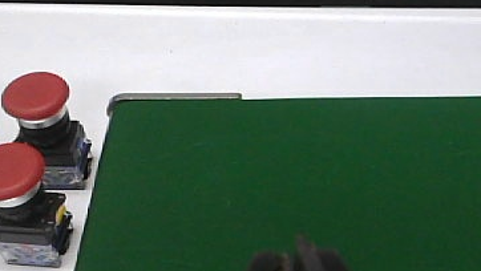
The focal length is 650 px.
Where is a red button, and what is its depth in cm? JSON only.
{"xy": [37, 94], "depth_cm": 38.1}
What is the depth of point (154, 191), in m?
0.34
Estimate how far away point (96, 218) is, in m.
0.33
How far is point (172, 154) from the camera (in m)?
0.36
